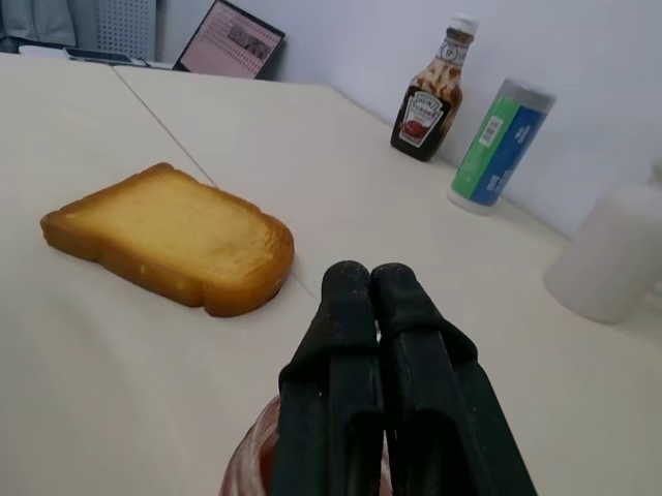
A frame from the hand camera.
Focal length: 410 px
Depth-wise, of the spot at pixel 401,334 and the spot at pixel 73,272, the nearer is the spot at pixel 401,334.
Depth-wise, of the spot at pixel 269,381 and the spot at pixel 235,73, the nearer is the spot at pixel 269,381.
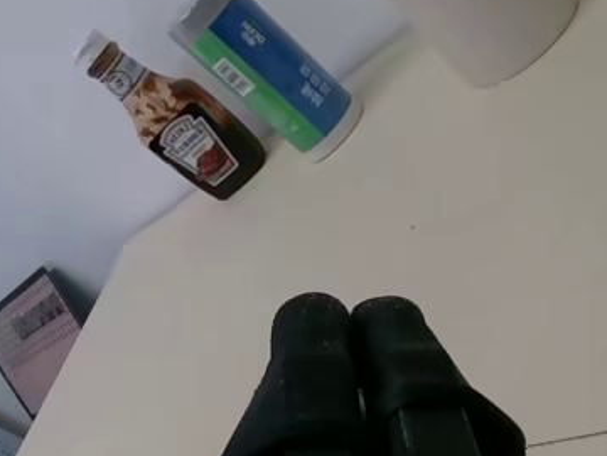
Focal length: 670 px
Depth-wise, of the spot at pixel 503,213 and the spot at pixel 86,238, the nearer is the spot at pixel 503,213.
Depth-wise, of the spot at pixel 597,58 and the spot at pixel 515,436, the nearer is the spot at pixel 515,436.
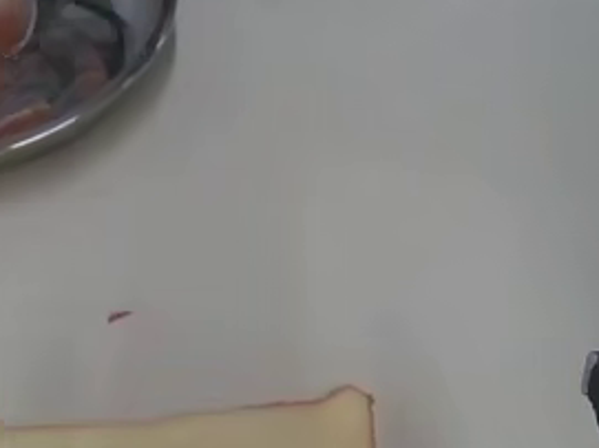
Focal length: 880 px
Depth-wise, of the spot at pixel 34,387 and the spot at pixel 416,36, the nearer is the spot at pixel 34,387.
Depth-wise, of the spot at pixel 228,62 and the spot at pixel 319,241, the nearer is the spot at pixel 319,241.
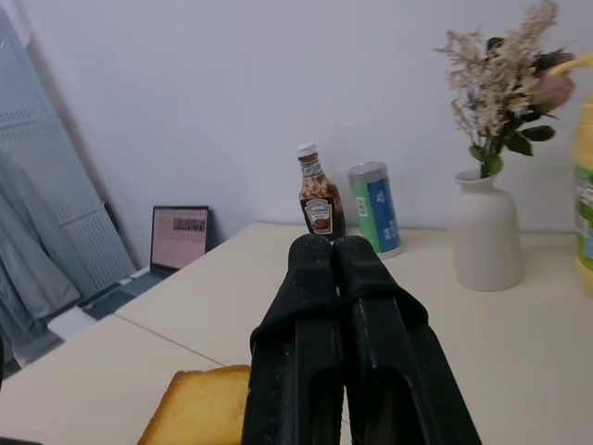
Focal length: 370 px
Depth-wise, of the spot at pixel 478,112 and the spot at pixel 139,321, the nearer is the spot at pixel 478,112.
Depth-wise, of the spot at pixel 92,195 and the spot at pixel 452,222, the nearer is the spot at pixel 452,222.
